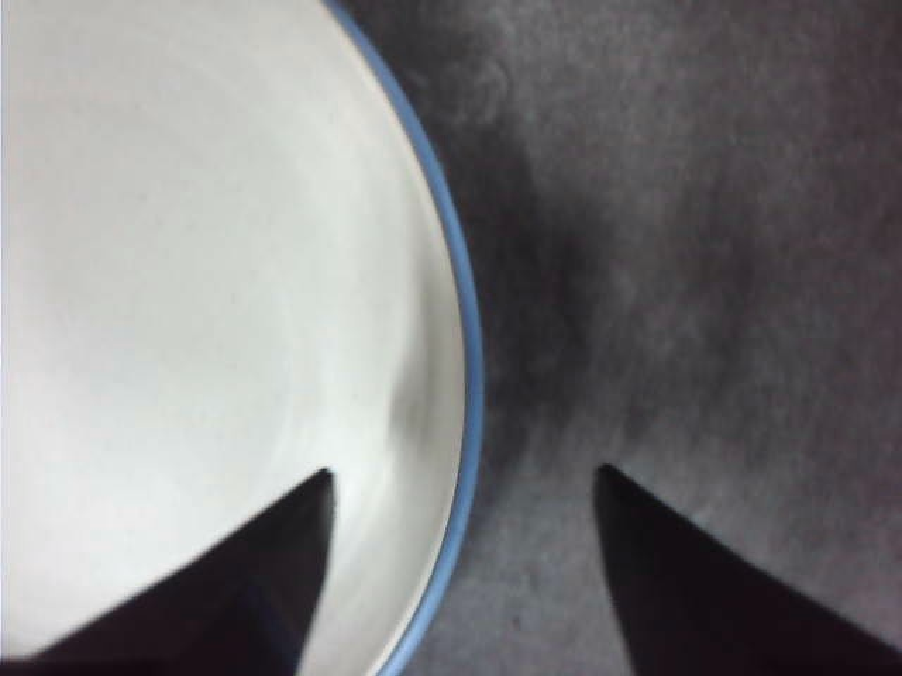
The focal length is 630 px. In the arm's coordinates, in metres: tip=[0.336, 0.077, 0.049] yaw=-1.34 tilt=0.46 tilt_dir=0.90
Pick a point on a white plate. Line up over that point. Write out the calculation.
White plate: at (236, 292)
Spot straight below the gripper: (470, 485)
Gap right in the picture ≈ -0.061 m
Gap up in the picture ≈ 0.038 m
Picture right, in the arm's axes = (cos(yaw), sin(yaw)) = (cos(-1.34), sin(-1.34)) = (0.229, -0.973)
Picture up, in the arm's axes = (-sin(yaw), cos(yaw)) = (0.973, 0.229)
Move = gap right × picture right + gap up × picture up = -0.061 × (0.229, -0.973) + 0.038 × (0.973, 0.229) = (0.023, 0.068) m
New position = tip + move = (0.336, 0.077) + (0.023, 0.068) = (0.359, 0.145) m
Distance to move = √(0.023² + 0.068²) = 0.072 m
Already lined up (within 0.02 m)? 0.072 ≥ 0.02, so no
